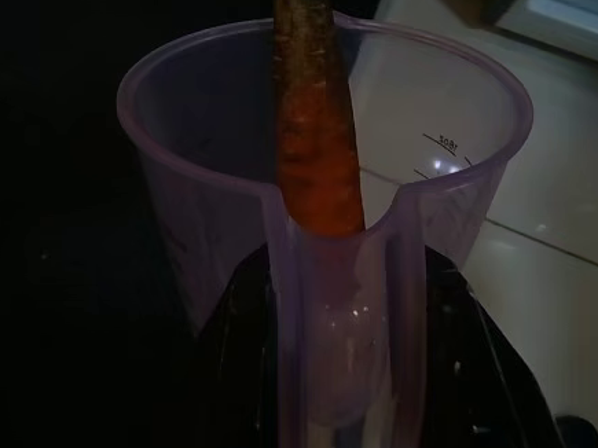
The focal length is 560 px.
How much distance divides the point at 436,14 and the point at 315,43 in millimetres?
657

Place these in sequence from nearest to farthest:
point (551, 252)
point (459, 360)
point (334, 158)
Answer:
point (459, 360)
point (334, 158)
point (551, 252)

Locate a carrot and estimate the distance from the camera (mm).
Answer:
[315,80], 112 mm

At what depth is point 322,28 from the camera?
11.6 cm

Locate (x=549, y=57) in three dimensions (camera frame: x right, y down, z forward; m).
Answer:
(0.324, -0.216, 0.704)

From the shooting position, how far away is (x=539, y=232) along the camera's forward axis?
669mm

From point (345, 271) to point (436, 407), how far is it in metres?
0.023

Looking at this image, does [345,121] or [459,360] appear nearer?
[459,360]

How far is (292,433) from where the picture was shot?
7.9cm

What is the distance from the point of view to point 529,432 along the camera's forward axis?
0.213ft

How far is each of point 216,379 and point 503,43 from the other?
73.6cm

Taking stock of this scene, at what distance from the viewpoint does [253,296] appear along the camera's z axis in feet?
0.268

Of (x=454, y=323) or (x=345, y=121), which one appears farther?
(x=345, y=121)

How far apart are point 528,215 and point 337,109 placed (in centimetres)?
62.1

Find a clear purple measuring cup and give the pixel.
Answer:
(293, 301)

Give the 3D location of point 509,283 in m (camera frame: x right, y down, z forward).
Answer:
(0.249, 0.070, 0.655)

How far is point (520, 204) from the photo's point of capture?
0.673 m

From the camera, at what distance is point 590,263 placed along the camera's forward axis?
2.184ft

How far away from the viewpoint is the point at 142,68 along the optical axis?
13.8 centimetres
